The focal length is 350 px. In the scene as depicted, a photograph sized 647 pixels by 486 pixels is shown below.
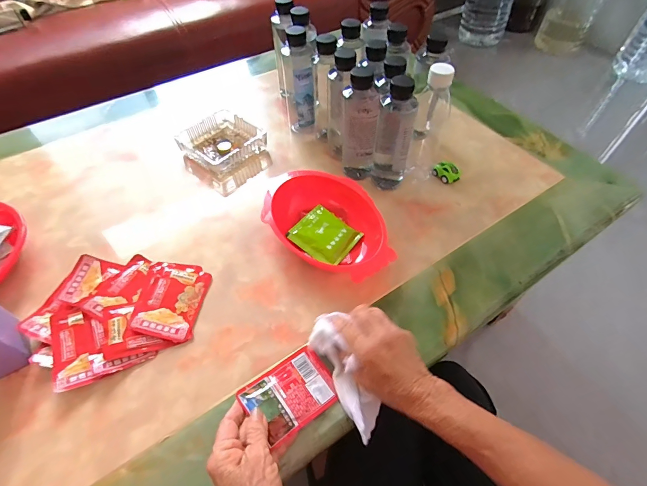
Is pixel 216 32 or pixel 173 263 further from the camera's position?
pixel 216 32

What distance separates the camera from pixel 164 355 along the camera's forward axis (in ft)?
1.394

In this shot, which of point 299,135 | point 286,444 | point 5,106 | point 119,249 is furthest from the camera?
point 5,106

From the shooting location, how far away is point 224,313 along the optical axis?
460mm

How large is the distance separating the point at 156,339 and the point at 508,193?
22.38 inches

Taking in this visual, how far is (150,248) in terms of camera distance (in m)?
0.514

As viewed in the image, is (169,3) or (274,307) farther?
(169,3)

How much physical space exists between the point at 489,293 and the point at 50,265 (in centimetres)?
61.5

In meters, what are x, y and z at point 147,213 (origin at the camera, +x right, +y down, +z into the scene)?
(-0.283, -0.048, 0.569)

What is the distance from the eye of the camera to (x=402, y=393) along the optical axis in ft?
1.151

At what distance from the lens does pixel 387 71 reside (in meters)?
0.508

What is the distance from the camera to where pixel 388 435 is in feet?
1.556

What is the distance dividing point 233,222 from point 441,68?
1.200ft

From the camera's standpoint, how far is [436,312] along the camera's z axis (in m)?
0.459

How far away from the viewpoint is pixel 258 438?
0.333 metres

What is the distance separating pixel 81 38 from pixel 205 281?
1.052m

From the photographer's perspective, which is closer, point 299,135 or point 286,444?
point 286,444

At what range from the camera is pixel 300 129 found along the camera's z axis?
68.2cm

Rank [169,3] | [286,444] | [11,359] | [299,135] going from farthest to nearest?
[169,3], [299,135], [11,359], [286,444]

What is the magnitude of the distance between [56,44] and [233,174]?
90.2 cm

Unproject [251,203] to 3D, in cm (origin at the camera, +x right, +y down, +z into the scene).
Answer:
(-11.4, -6.2, 55.9)

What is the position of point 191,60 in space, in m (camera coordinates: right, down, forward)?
(-0.430, -0.595, 1.156)

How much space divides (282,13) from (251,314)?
0.544m
